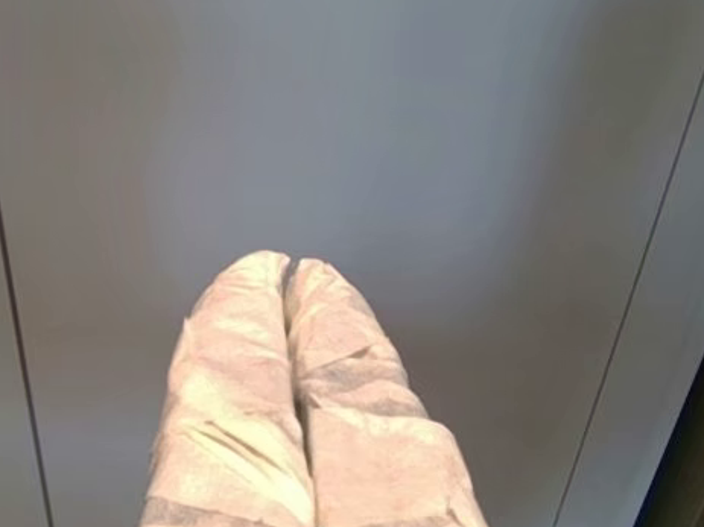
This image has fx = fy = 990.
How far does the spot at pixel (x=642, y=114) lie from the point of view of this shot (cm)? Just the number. 69.1
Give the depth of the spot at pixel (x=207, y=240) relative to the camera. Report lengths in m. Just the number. 0.730
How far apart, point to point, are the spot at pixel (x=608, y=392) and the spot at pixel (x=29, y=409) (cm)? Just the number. 48.2
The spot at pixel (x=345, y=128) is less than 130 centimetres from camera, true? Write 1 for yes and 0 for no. 1
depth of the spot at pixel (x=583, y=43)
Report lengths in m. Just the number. 0.657
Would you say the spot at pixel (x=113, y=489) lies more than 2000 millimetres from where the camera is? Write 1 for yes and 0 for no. 0
